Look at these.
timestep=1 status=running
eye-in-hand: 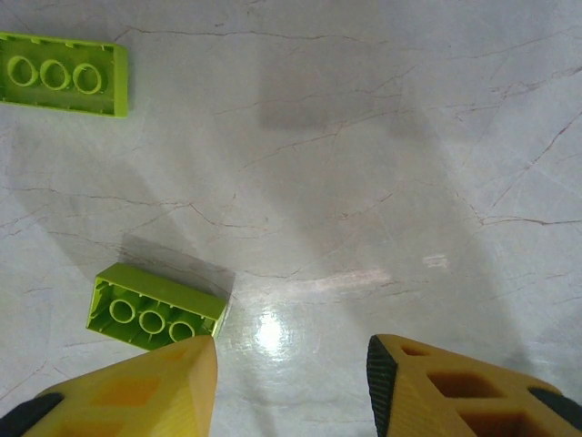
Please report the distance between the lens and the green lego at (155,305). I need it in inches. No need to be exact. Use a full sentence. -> The camera sees the green lego at (155,305) at a depth of 7 inches.
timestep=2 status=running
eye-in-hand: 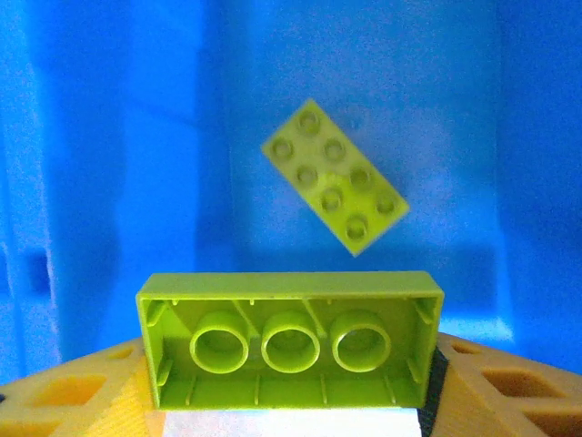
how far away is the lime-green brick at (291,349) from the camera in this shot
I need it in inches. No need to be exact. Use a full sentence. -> The distance from the camera to the lime-green brick at (291,349) comes out to 3 inches.
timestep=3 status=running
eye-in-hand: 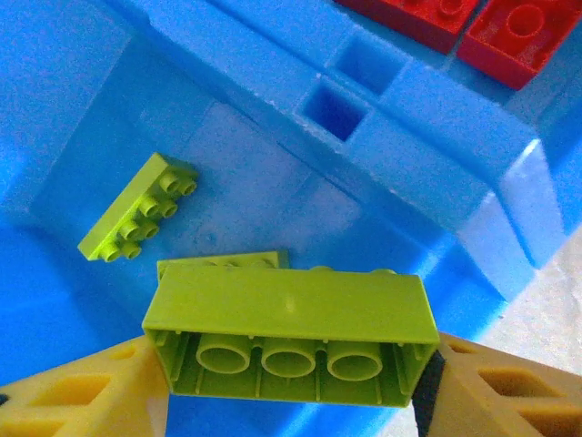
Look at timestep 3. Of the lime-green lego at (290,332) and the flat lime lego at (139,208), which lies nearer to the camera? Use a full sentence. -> Depth-wise, of the lime-green lego at (290,332) and the flat lime lego at (139,208), the nearer is the lime-green lego.
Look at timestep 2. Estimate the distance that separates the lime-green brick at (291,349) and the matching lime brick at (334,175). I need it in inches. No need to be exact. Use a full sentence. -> In the real scene, the lime-green brick at (291,349) and the matching lime brick at (334,175) are separated by 3 inches, point to point.
